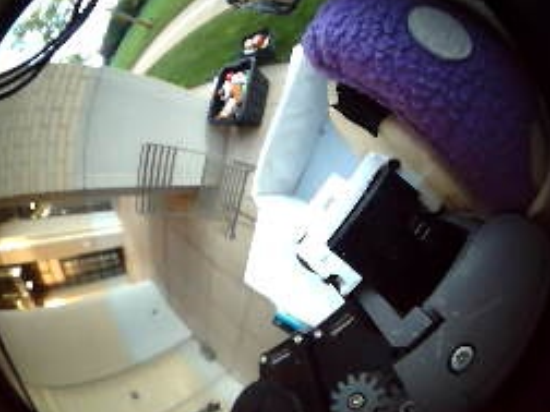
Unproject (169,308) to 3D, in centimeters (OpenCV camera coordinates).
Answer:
(-219.2, 222.6, 274.7)

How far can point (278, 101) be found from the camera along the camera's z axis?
3.981 ft

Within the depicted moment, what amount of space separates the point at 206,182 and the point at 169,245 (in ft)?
6.515

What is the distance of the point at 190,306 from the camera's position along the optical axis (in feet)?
7.340

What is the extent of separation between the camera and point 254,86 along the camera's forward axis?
1080mm

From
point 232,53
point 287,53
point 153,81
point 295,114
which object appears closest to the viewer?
point 295,114

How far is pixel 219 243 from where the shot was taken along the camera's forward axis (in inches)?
67.08

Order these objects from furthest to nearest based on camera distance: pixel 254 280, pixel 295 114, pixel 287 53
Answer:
pixel 287 53 > pixel 254 280 > pixel 295 114

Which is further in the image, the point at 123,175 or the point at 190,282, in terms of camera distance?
the point at 190,282

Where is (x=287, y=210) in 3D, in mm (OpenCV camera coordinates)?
(20, 7, 270)

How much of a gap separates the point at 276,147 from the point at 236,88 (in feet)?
3.838

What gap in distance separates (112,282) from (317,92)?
6491mm

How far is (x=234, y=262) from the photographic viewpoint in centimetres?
160.8

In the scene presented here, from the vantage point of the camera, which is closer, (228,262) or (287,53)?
(287,53)

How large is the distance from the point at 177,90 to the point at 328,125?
1277 mm

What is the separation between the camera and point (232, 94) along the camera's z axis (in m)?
1.089

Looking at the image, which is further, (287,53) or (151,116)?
(287,53)

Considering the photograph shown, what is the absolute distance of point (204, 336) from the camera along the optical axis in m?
2.178

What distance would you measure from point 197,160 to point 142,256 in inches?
147.48

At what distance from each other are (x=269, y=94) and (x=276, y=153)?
1.308m

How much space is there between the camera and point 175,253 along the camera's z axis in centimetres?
229.0

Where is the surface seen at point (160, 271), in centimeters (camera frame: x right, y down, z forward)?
(-228.7, 135.7, 275.5)

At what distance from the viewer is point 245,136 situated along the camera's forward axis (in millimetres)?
1379
